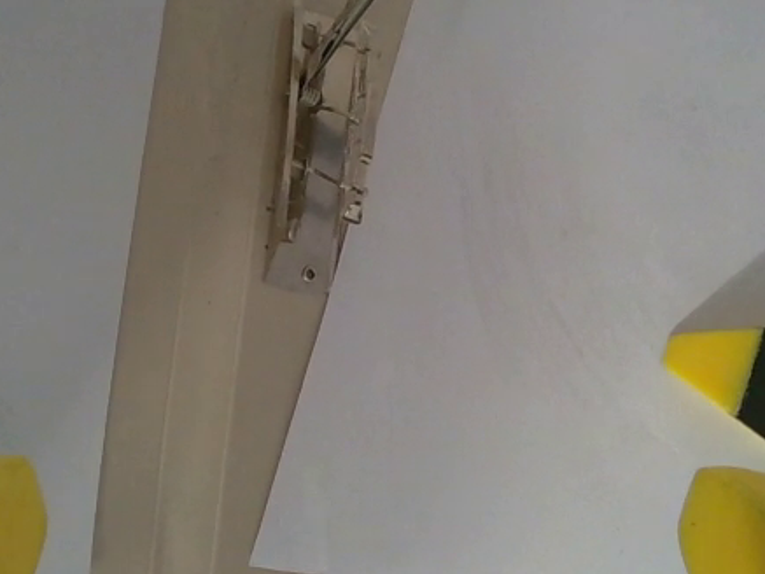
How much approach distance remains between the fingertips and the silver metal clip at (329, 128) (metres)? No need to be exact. about 0.18 metres
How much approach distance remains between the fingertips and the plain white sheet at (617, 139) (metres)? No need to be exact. about 0.29 metres
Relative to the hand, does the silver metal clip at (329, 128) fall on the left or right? left
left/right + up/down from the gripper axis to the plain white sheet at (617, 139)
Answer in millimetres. right by 133 millimetres, down by 40 millimetres
